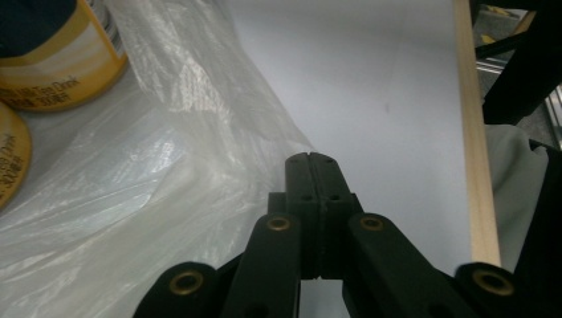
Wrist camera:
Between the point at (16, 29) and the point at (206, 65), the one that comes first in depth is the point at (16, 29).
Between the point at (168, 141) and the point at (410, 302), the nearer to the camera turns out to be the point at (410, 302).
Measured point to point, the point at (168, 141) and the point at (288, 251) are 8.1 centimeters apart.
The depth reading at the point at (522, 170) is 23.8 centimeters.
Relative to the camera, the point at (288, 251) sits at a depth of 6.2 centimeters.
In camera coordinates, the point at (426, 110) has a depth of 14.1 centimeters.
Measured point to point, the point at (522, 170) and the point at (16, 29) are 32.5 centimeters apart.
